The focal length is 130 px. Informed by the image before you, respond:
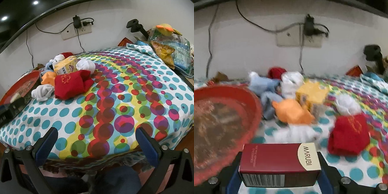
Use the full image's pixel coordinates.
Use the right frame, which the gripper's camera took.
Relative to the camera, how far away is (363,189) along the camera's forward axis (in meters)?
0.060

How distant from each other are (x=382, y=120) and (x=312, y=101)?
0.653 ft

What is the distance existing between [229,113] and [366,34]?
61.9 cm

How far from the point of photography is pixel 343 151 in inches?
7.10

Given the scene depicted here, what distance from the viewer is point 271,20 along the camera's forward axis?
42.8 cm

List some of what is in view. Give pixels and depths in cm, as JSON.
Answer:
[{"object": "dark red MARUBI box", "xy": [279, 163], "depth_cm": 8.6}, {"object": "red folded cloth", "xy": [349, 135], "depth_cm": 18.3}, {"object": "big red tray", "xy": [194, 133], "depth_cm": 22.2}, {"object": "yellow carton", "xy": [312, 94], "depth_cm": 27.4}]

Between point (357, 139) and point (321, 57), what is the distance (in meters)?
0.408

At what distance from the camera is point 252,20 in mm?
415

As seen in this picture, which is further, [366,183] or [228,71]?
[228,71]

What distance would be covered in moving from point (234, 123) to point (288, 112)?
0.119 metres

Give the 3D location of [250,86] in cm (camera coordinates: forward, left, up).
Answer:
(35.2, 10.8, 2.9)

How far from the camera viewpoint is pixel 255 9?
398 millimetres

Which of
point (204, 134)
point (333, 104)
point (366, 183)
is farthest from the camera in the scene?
point (333, 104)

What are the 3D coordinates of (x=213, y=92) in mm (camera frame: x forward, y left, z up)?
(350, 227, 21)

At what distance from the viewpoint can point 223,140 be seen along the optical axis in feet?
0.700

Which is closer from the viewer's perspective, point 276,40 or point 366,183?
point 366,183

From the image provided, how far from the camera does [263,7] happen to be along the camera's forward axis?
39.9cm

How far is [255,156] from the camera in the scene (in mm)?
90
